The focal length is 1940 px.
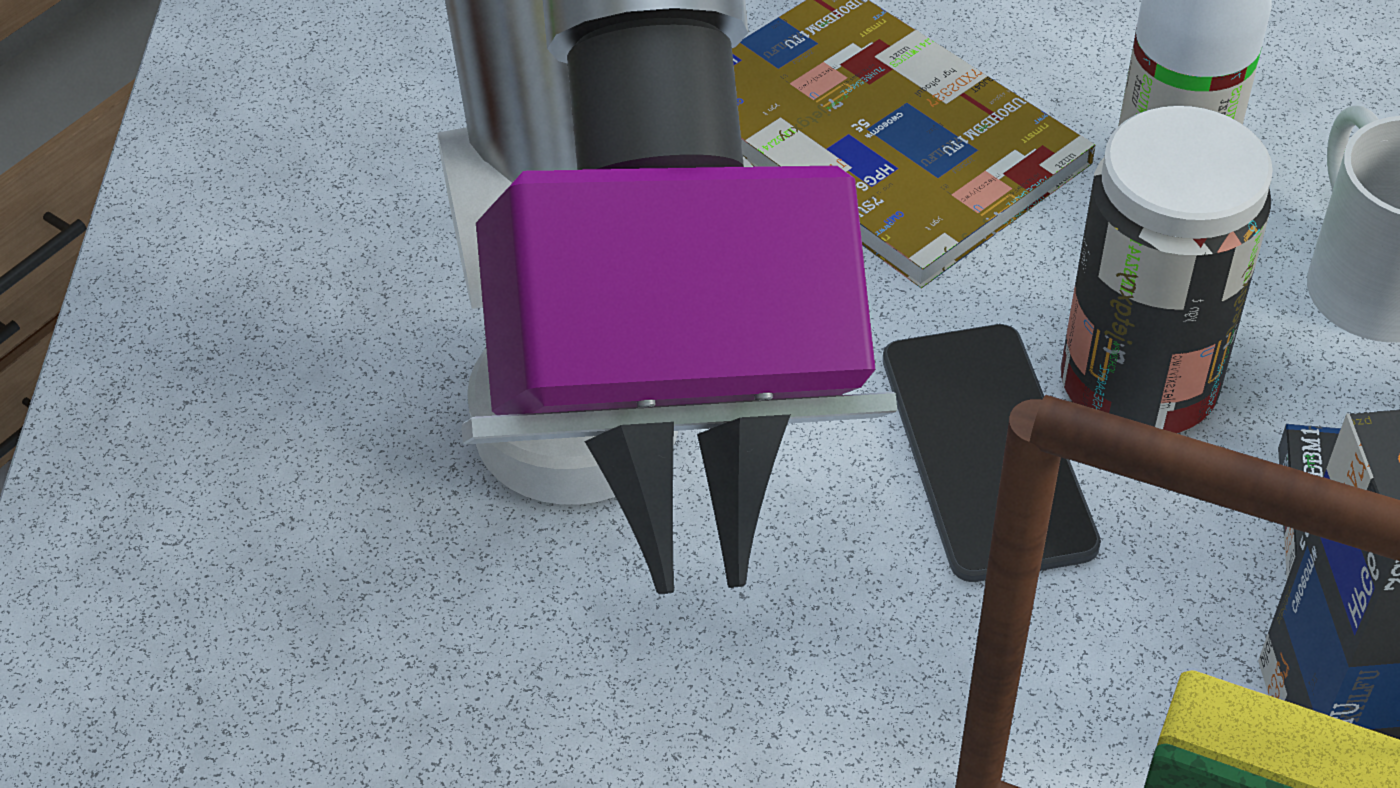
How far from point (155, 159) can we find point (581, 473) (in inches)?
13.77

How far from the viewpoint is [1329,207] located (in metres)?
0.95

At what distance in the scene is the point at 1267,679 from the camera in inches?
32.73

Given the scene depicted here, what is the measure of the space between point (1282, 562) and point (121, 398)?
56.1cm

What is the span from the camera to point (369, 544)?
0.90 metres

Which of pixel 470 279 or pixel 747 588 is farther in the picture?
pixel 747 588

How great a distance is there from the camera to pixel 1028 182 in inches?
40.05

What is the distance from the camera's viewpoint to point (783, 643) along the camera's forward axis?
85.6cm

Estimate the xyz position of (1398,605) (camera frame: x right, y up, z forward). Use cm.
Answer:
(25.2, -7.6, 70.0)

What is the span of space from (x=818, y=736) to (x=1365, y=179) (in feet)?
1.32

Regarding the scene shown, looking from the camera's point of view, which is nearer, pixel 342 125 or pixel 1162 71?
pixel 1162 71

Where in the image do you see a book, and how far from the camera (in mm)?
[899,130], 1046 mm

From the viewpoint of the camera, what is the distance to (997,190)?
101.4 centimetres

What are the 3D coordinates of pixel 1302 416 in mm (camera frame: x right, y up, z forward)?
(289, -11, 930)

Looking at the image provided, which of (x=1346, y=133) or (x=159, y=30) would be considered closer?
(x=1346, y=133)

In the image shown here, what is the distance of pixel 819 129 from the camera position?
41.27 inches

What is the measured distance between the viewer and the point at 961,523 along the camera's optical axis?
2.905ft

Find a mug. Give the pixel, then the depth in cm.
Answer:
(1361, 228), 91.8 cm

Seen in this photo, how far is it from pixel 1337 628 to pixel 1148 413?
18.6cm
